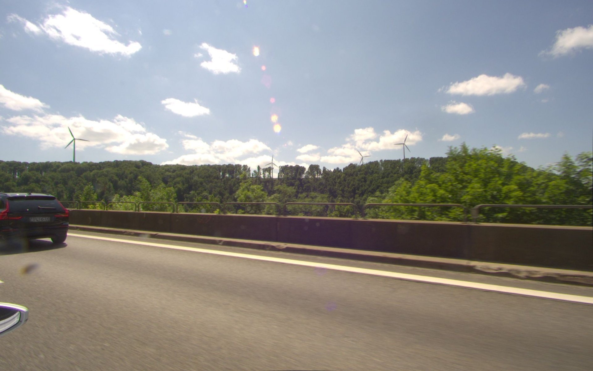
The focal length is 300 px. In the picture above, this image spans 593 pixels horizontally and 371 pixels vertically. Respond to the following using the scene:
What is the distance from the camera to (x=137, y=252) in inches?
326

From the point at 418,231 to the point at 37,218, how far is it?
33.8ft

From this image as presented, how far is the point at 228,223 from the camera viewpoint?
10.0m

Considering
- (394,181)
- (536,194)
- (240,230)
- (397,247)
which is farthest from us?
(394,181)

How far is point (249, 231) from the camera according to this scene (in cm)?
953

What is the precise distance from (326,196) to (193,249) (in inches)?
341

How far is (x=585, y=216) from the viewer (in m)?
10.8

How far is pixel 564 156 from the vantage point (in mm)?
10603

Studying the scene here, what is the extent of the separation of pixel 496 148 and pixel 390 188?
7.36 m

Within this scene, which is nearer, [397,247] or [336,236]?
[397,247]

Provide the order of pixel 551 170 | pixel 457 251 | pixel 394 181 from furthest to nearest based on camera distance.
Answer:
pixel 394 181 → pixel 551 170 → pixel 457 251

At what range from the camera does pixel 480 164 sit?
12.0m

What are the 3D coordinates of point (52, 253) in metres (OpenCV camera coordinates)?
(-6.44, 1.59, 8.00)

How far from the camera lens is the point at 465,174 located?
14.1m

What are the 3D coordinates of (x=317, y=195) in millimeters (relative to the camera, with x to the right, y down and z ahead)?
(1110, 204, 16494)

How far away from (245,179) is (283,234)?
864cm

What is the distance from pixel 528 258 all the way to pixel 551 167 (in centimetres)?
792

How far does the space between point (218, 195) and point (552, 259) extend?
1033 inches

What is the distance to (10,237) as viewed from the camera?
8.22 metres

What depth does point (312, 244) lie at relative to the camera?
836 centimetres

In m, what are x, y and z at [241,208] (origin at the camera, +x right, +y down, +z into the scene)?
(-3.17, 0.95, 17.43)

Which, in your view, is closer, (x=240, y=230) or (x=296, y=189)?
(x=240, y=230)

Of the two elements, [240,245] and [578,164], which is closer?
[240,245]
